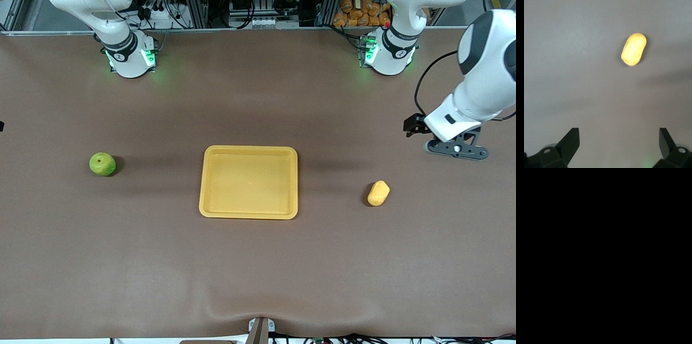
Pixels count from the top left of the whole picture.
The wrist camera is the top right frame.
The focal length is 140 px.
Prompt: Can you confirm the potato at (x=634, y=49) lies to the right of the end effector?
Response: Yes.

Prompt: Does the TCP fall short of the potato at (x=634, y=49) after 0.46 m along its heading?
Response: No.

